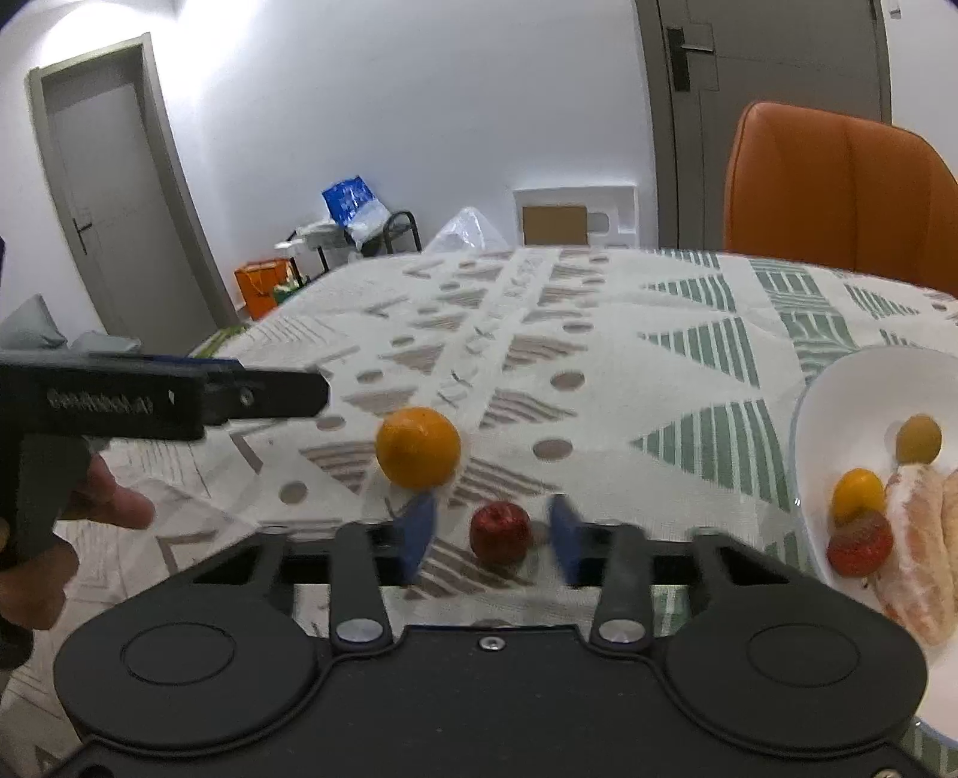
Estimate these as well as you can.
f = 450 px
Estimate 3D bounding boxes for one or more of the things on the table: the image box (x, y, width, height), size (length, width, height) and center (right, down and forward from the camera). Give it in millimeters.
- orange fruit: [375, 407, 86, 83]; [37, 22, 30]; [-27, 29, 198] mm

